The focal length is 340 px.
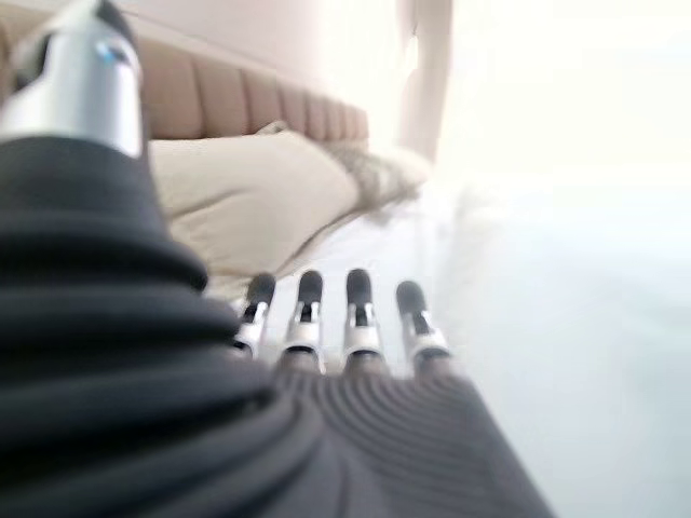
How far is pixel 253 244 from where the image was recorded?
510mm

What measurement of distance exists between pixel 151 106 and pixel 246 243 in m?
0.38

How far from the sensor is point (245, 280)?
0.49m

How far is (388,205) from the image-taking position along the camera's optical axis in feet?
3.10

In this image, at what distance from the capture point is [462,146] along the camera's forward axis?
2779 mm

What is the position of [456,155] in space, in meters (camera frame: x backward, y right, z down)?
(-2.828, 1.102, -0.665)

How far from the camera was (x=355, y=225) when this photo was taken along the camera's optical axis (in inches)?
30.15

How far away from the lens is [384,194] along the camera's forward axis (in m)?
0.96

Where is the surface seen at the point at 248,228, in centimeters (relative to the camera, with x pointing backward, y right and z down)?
(-52.0, -11.3, -1.3)

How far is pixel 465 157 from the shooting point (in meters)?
2.79

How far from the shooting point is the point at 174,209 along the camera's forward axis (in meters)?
0.53

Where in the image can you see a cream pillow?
(248,194)

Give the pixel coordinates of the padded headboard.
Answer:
(259, 103)
